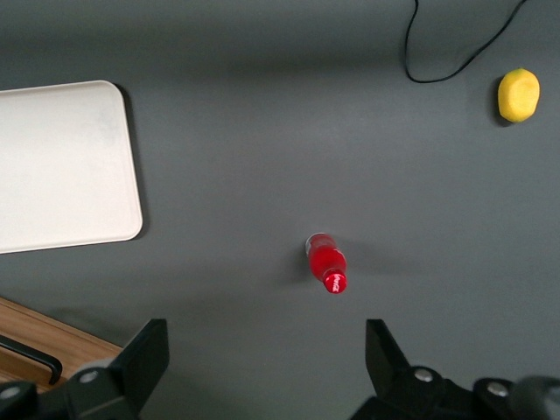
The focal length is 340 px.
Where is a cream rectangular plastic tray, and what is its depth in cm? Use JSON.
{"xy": [68, 192], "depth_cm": 57.6}
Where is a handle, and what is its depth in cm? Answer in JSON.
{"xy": [31, 353], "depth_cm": 48.7}
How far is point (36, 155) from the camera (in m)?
0.567
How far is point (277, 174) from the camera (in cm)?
58.3
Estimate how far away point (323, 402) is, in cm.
63.8
